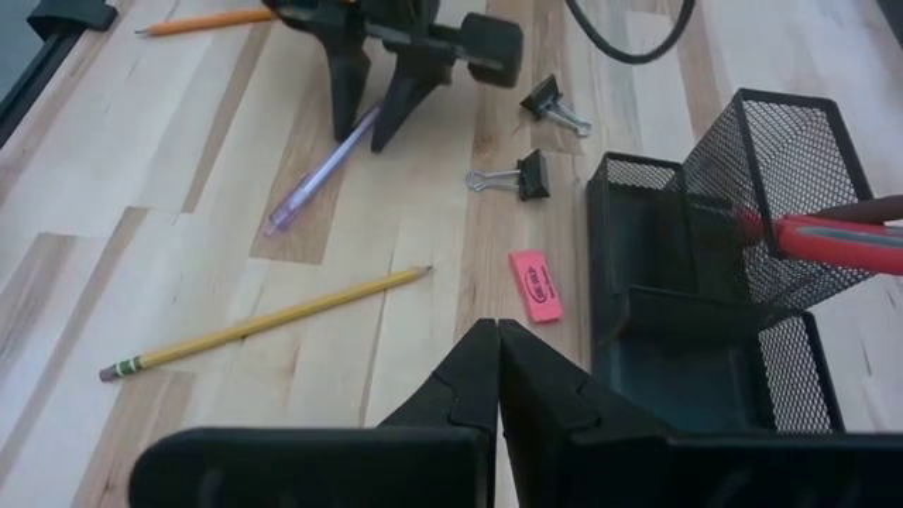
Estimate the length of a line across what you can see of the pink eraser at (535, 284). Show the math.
Real span ~ 4.8 cm
Edges: (524, 252), (549, 321)
Span in the image = sqrt((549 - 524)**2 + (321 - 252)**2) = 73 px
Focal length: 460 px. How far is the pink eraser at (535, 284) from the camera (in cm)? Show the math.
Distance = focal length * real span / span in the image = 460 * 4.8 / 73 = 30.2 cm
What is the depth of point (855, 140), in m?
0.378
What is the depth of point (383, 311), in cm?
27.9
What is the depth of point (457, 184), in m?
0.326
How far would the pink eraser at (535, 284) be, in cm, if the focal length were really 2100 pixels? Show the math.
Distance = focal length * real span / span in the image = 2100 * 4.8 / 73 = 138.1 cm
